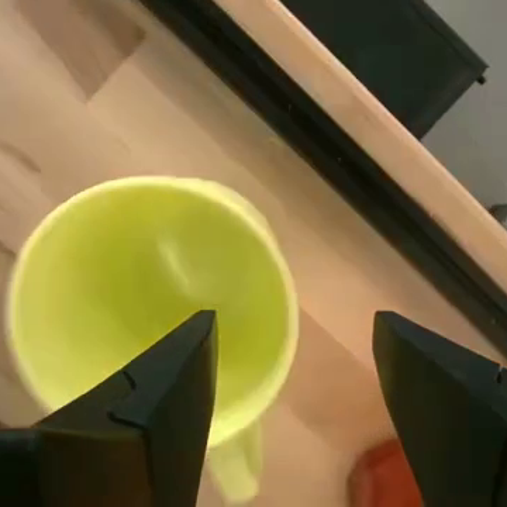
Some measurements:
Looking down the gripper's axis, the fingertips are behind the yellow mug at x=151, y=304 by 8.3 centimetres.
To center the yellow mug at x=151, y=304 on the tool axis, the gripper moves 6.1 centimetres to the left and 3.5 centimetres down.
